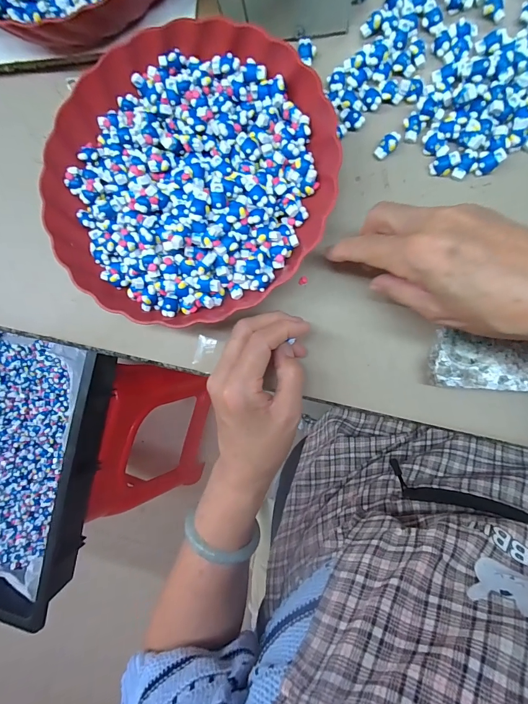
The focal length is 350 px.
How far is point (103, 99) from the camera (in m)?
0.275
